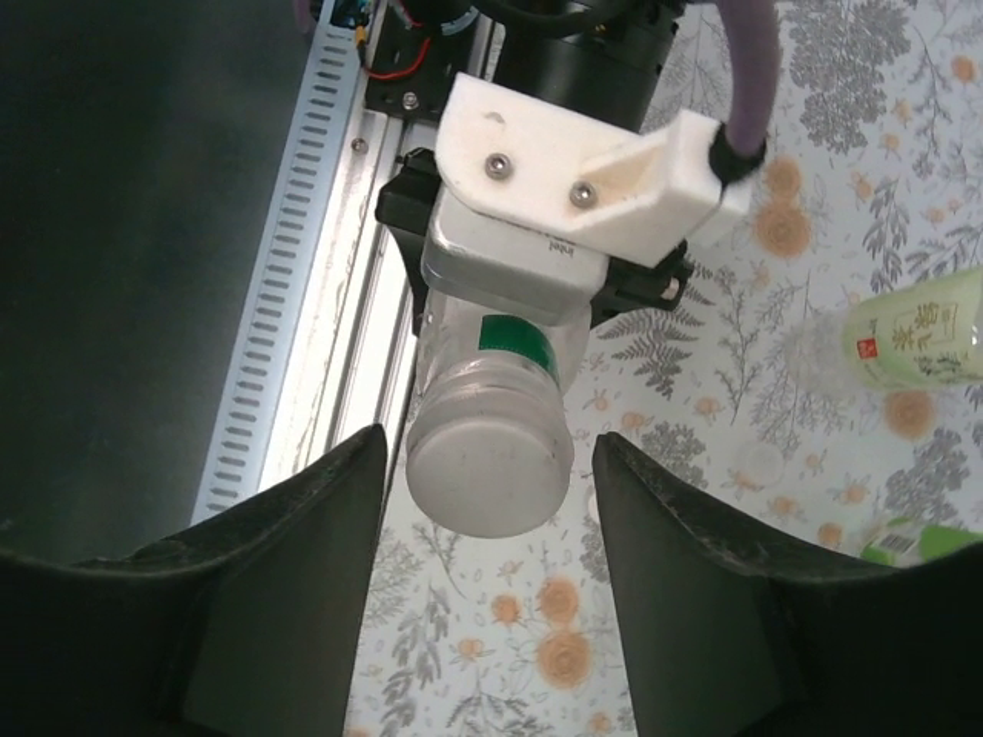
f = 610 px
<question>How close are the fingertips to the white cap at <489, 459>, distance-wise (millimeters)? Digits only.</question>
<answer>8</answer>
